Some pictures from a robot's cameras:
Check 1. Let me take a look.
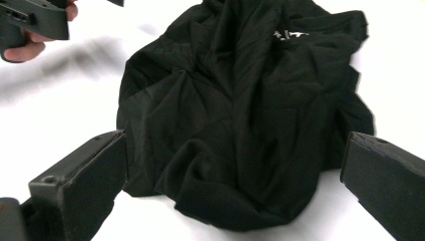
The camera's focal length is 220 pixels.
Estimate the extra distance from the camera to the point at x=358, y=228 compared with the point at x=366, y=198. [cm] 4.5
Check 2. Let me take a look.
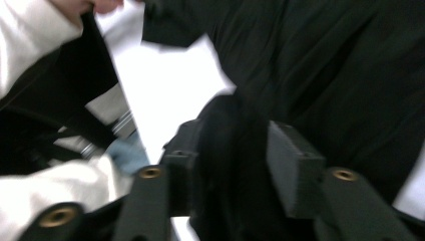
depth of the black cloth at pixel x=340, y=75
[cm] 13.1
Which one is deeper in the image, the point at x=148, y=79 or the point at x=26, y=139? point at x=26, y=139
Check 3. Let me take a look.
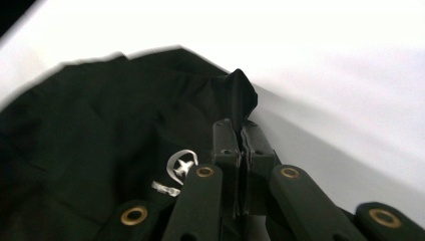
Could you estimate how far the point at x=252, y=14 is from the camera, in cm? 18.7
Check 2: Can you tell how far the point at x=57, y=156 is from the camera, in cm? 123.0
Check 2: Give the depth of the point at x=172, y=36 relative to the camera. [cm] 26.2
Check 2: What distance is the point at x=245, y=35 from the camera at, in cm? 20.4
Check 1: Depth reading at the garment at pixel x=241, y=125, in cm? 13.2
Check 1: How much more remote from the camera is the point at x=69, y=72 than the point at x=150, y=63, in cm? 6.7
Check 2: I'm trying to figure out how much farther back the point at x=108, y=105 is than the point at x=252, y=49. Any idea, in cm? 132.5
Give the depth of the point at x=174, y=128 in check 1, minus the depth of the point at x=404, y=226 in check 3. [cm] 9.7
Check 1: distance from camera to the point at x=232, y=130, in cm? 13.3
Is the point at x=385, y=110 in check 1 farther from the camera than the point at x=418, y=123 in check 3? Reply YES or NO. YES
